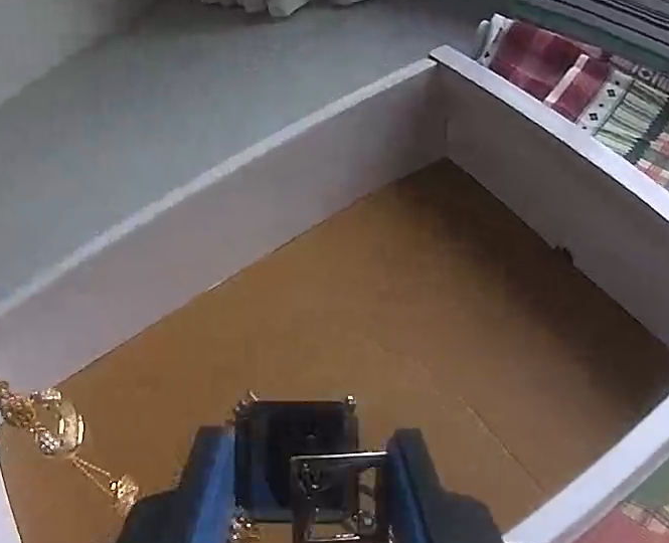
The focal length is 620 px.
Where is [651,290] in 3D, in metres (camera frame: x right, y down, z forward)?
(0.202, 0.011, 0.358)

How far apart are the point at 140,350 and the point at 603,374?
13.17 inches

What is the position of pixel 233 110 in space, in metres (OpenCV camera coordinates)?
(-0.110, -0.178, 0.660)

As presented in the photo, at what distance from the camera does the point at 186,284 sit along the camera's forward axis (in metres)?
0.462

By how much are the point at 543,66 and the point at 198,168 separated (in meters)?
0.356

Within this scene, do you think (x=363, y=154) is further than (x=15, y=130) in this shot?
No

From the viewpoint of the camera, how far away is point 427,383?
1.291 ft

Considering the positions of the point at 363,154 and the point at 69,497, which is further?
the point at 363,154

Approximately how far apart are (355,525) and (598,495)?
0.553ft

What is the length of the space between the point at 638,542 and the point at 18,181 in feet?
2.387

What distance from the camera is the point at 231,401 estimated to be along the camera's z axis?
413mm

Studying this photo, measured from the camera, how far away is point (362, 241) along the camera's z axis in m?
0.479

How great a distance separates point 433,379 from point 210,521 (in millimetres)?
315

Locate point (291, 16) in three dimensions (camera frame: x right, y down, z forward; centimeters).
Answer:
(-5.5, -33.9, 77.2)

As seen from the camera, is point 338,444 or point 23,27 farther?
point 23,27

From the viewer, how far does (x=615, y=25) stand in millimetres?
535

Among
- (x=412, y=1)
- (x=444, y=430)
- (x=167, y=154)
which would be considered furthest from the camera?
(x=412, y=1)

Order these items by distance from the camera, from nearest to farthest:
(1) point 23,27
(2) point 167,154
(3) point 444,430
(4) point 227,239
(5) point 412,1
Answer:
(3) point 444,430
(4) point 227,239
(2) point 167,154
(5) point 412,1
(1) point 23,27

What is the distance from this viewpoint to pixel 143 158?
64.2cm

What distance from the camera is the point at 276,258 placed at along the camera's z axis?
1.592ft

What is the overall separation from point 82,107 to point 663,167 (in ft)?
2.257

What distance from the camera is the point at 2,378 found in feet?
1.360

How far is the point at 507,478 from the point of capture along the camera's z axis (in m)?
0.343
